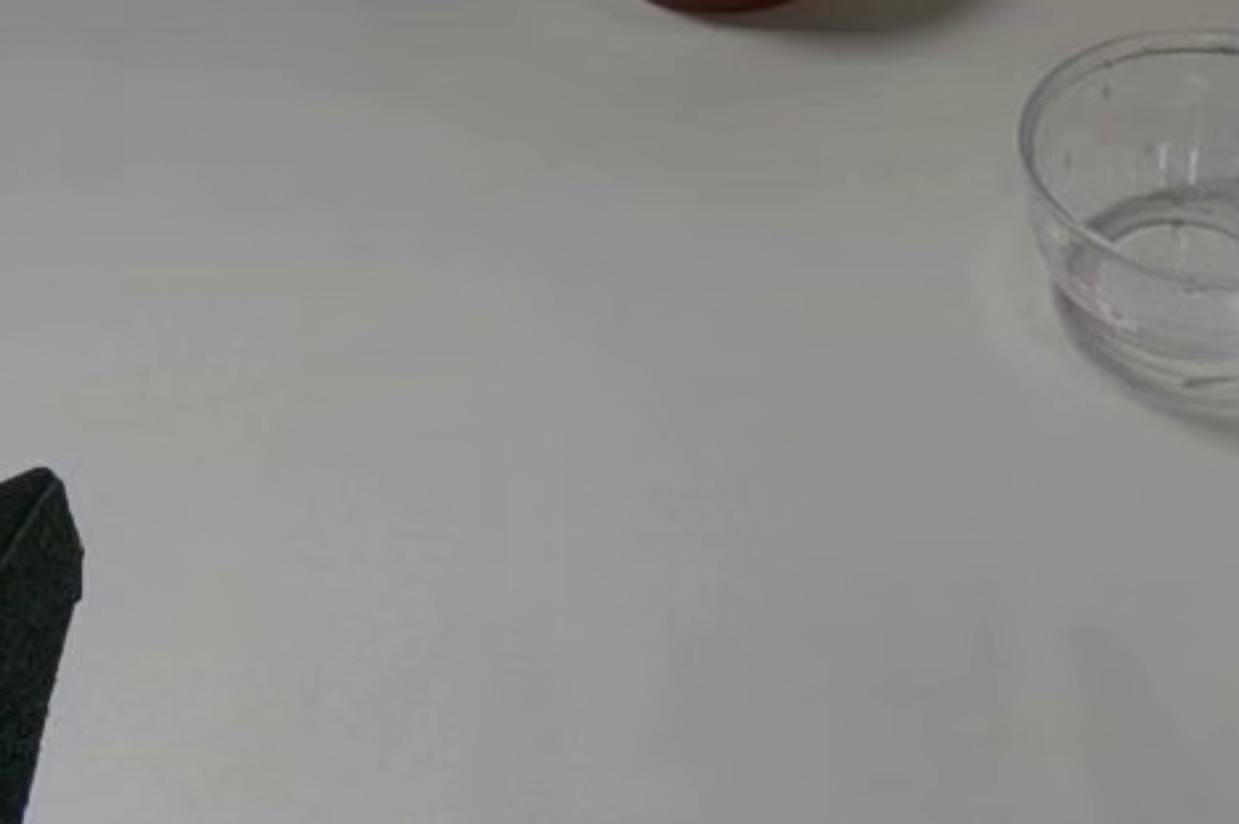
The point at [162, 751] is 0.0 in above the work surface.
